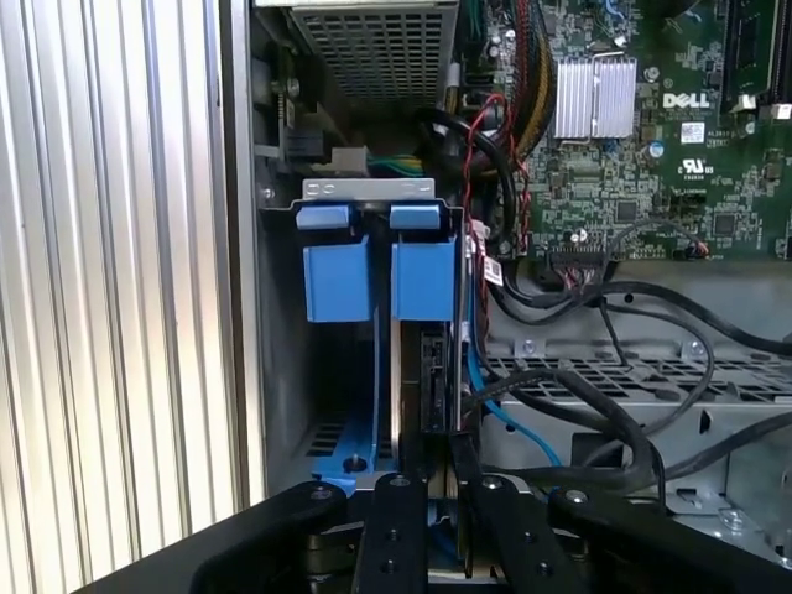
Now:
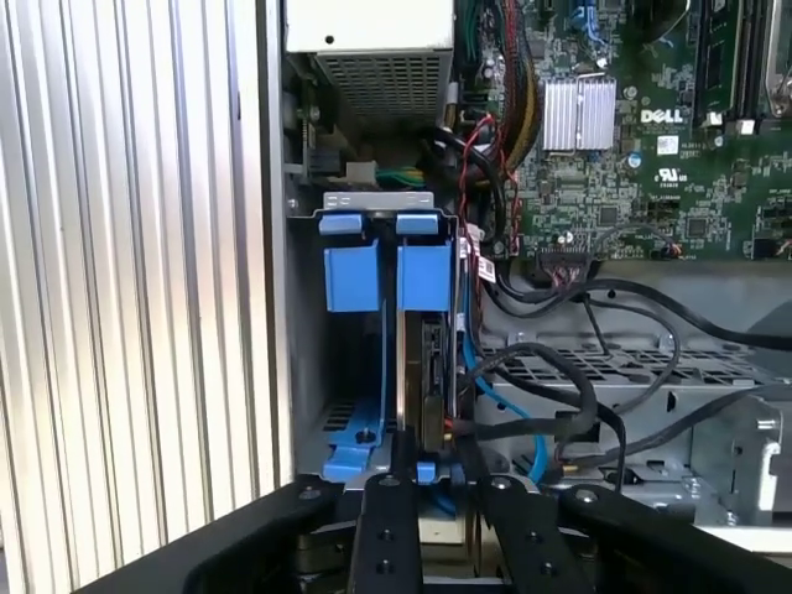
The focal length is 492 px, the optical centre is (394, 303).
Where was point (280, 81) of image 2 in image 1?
[247, 41]
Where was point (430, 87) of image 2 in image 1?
[429, 57]
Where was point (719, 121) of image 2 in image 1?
[752, 105]
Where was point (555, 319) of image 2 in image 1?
[566, 326]
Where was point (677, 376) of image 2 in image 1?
[710, 393]
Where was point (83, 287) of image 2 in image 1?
[47, 291]
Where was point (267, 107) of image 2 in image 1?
[233, 73]
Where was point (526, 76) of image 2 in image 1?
[539, 48]
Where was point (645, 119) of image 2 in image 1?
[667, 104]
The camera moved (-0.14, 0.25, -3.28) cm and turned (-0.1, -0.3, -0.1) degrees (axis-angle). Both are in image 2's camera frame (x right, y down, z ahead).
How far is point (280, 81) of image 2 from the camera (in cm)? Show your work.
Match in image 1: (247, 41)
Lens distortion: small
With the camera's turn undone = (247, 41) rotated by (0.1, 0.3, 0.1) degrees = (250, 40)
Shift in y = 40 - 81 = -41 px
Pixels from centre = 40 - 303 = -263 px
Depth = (focal length * move down - pixels from centre * move ahead) / shift = (492 * 0.25 - (-263) * (-3.28)) / (-41) = (123 - 862.64) / (-41) = -739.64 / (-41) = 18.0 cm
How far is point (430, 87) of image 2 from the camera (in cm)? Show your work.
Match in image 1: (429, 57)
Lens distortion: small
With the camera's turn undone = (429, 57) rotated by (0.1, 0.3, 0.1) degrees = (432, 56)
Shift in y = 56 - 87 = -31 px
Pixels from centre = 56 - 303 = -247 px
Depth = (focal length * move down - pixels from centre * move ahead) / shift = (492 * 0.25 - (-247) * (-3.28)) / (-31) = (123 - 810.16) / (-31) = -687.16 / (-31) = 22.2 cm
